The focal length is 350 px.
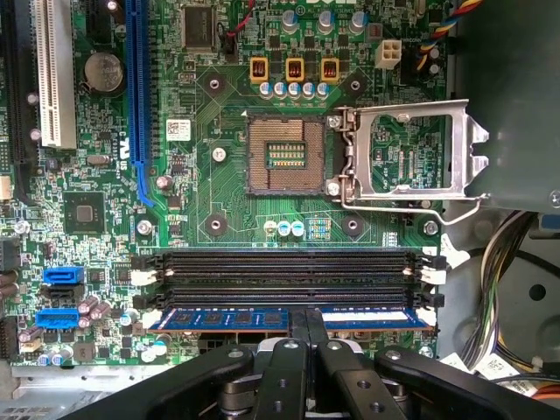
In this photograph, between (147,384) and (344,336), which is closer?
(147,384)

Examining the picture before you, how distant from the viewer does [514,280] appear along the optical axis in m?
0.205

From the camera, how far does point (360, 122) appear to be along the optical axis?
181 millimetres

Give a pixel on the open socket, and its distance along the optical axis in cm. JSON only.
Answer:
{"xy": [287, 155], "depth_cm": 18.7}

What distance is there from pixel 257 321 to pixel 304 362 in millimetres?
72

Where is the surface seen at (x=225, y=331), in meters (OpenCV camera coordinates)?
(-0.026, 0.055, 0.162)

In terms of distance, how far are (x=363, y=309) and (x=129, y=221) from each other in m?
0.135

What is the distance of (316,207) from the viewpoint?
19.0 cm

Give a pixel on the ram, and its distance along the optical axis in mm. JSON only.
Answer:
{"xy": [227, 317], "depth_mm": 177}

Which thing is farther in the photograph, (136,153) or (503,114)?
(136,153)

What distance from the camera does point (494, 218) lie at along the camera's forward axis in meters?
0.199

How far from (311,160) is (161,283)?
10.4 centimetres

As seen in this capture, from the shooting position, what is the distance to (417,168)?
0.189 meters

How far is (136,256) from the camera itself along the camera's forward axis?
17.3 cm

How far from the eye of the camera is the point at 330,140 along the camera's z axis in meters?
0.186

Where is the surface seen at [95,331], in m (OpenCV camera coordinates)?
(-0.105, 0.067, 0.194)

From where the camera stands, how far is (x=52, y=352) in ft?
0.635

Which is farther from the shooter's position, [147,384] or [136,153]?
[136,153]

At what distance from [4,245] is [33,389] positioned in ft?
0.305
